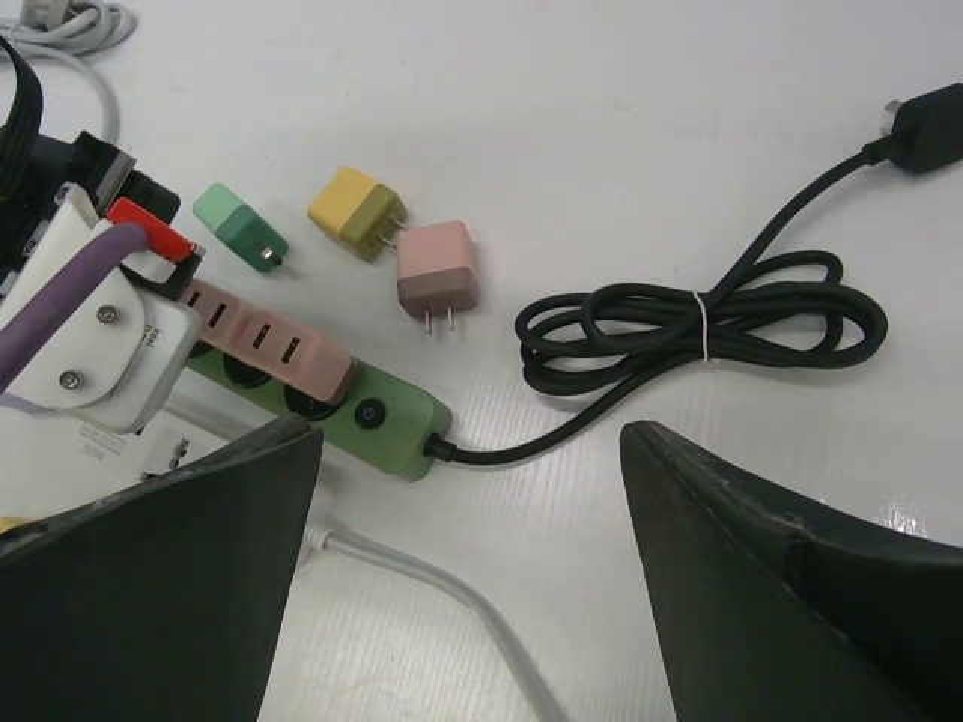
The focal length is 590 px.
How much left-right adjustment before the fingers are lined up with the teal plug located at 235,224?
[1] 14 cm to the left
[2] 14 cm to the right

1

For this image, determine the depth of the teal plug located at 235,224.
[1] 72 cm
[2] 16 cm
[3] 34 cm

3

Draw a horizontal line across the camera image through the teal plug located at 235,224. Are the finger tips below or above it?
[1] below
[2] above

1

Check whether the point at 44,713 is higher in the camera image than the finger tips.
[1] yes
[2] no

2

